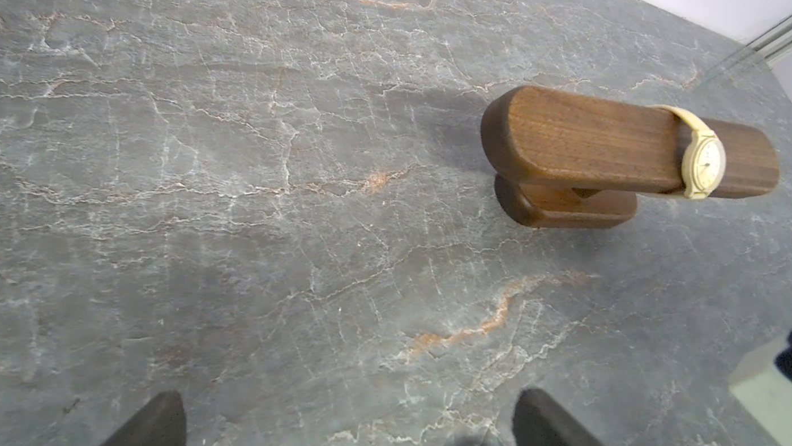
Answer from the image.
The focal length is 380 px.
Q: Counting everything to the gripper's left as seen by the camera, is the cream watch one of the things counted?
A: no
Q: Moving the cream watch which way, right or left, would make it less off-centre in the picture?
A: left
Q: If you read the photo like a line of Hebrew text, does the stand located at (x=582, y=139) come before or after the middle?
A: before
